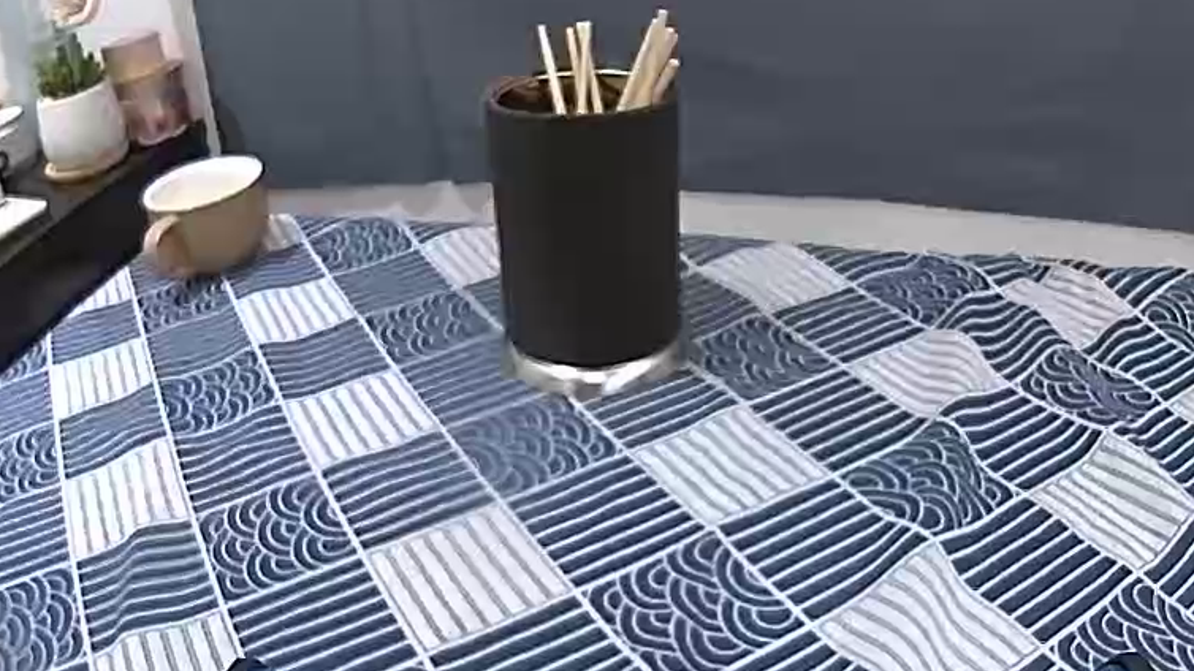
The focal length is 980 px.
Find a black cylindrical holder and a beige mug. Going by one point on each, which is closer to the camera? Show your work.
Black cylindrical holder: at (585, 187), depth ≈ 49.6 cm
Beige mug: at (206, 209), depth ≈ 65.2 cm
Compare the depths: 49.6 < 65.2
Closer: black cylindrical holder
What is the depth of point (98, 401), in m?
0.557
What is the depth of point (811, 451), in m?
0.511
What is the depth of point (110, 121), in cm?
72.5
